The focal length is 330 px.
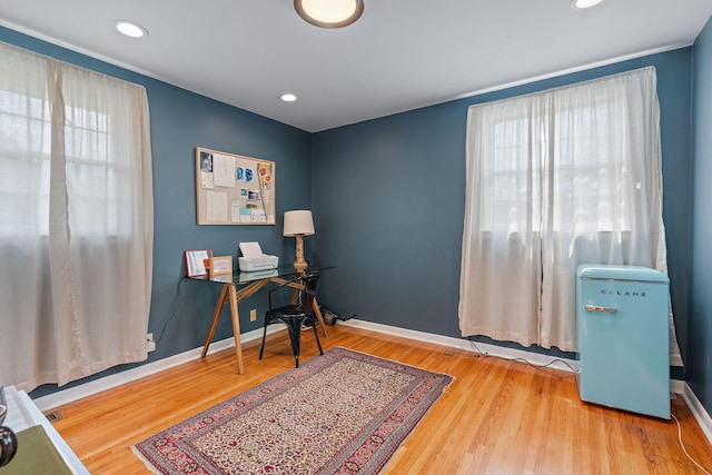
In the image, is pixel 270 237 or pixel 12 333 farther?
pixel 270 237

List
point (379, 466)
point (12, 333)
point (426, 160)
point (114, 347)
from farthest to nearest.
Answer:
point (426, 160)
point (114, 347)
point (12, 333)
point (379, 466)

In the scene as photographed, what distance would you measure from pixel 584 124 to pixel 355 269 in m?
2.60

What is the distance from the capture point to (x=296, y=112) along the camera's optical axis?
11.6 feet

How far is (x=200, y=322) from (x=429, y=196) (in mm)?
2552

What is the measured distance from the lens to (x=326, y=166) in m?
4.19

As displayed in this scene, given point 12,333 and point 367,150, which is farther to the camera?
point 367,150

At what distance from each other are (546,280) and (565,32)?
177cm

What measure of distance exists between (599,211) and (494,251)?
2.68ft

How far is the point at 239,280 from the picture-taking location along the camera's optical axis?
2.75 metres

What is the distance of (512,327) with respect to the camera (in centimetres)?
288

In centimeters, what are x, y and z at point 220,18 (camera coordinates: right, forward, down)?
(-80, 195, -130)

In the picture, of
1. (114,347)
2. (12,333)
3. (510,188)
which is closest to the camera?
(12,333)

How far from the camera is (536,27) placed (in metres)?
2.04

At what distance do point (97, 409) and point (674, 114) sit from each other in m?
4.40

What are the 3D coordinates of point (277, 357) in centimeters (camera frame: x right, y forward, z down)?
(-72, 303, 110)

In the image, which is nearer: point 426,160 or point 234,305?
point 234,305

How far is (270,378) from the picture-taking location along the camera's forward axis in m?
2.59

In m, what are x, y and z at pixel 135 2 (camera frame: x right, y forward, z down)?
(-1.21, 1.80, -1.28)

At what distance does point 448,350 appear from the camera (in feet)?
10.4

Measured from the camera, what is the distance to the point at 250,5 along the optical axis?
1.83 meters

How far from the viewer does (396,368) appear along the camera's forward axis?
9.05ft

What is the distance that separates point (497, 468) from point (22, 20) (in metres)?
3.65
